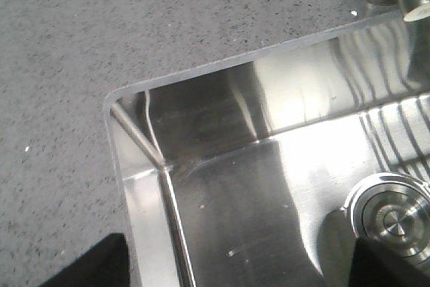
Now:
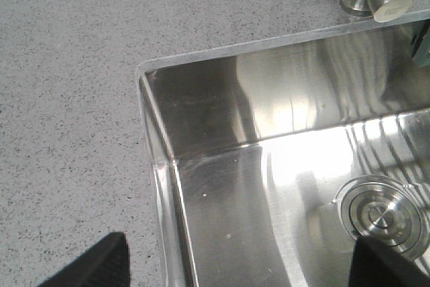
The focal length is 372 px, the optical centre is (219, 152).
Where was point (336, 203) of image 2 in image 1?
[347, 208]
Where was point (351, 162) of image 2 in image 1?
[365, 158]
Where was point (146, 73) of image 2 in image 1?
[118, 100]
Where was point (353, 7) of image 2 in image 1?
out of view
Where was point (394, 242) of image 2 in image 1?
[411, 252]
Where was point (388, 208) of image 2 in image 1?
[405, 212]
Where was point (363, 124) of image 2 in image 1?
[379, 111]
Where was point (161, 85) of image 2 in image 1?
[138, 107]
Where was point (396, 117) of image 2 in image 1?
[417, 99]
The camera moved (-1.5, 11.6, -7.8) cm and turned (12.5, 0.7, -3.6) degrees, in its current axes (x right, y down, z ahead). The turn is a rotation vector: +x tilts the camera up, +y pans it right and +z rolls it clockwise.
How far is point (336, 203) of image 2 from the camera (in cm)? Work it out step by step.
Match in image 1: (347, 208)
Lens distortion: small
With the camera's turn undone = (347, 208) rotated by (-12.5, -0.7, 3.6) degrees = (343, 303)
Parallax in y = 303 - 203 = 100 px
Pixels from centre = 303 - 152 = 151 px
Depth = (focal length * move down - pixels from centre * move ahead) / parallax = (372 * 11.6 - 151 * (-7.8)) / 100 = (4315.2 - (-1177.8)) / 100 = 5493 / 100 = 54.9 cm
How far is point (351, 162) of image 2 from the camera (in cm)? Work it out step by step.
Match in image 1: (365, 158)
Lens distortion: small
With the camera's turn undone = (365, 158) rotated by (-12.5, -0.7, 3.6) degrees = (361, 250)
Parallax in y = 250 - 162 = 88 px
Pixels from centre = 250 - 152 = 98 px
Depth = (focal length * move down - pixels from centre * move ahead) / parallax = (372 * 11.6 - 98 * (-7.8)) / 88 = (4315.2 - (-764.4)) / 88 = 5079.6 / 88 = 57.7 cm
